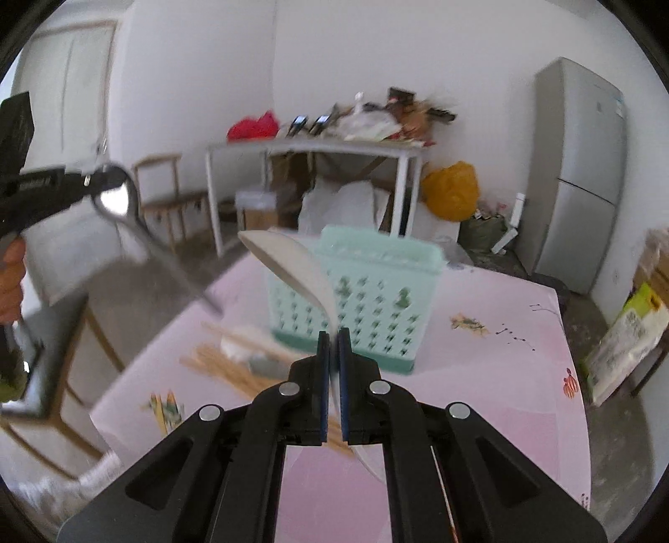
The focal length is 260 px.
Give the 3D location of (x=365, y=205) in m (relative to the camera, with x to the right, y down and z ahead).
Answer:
(0.216, -0.441, 1.559)

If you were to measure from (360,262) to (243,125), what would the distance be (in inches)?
52.71

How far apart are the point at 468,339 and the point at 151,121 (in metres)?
2.088

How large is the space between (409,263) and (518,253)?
205.0 centimetres

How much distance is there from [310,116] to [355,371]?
2536 mm

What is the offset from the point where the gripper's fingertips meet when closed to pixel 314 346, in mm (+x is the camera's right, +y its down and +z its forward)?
(-21, 50, 180)

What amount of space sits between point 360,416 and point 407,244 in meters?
0.227

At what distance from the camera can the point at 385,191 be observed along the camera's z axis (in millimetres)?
1543

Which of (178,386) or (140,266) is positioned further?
(140,266)

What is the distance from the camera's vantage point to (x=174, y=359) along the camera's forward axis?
11.08 inches

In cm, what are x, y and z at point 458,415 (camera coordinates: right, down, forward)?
(3.9, 4.3, 6.4)

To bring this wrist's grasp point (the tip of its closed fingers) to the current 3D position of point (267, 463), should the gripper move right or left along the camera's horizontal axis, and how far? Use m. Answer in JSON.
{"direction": "left", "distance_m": 0.017}

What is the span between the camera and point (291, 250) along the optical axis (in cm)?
11.8

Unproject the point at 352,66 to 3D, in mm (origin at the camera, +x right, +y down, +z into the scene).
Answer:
(189, -1869, 1719)

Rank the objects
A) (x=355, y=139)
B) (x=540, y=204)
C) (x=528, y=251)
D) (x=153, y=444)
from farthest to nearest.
(x=528, y=251), (x=540, y=204), (x=355, y=139), (x=153, y=444)

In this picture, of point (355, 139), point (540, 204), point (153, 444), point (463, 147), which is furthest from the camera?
point (463, 147)

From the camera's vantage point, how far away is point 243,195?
4.654 ft

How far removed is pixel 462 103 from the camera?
60.21 inches

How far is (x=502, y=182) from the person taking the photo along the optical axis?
65.73 inches

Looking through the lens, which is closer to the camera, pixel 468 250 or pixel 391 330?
pixel 391 330

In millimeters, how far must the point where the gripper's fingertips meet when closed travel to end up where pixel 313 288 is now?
36

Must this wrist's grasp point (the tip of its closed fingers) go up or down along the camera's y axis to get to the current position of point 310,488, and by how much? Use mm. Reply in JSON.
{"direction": "down", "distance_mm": 148}

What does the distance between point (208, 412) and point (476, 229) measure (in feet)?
6.347

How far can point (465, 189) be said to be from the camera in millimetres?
1526

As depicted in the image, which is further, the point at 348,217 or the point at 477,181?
the point at 477,181

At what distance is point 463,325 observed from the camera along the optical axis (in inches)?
14.17

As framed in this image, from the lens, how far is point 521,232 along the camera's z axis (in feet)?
5.411
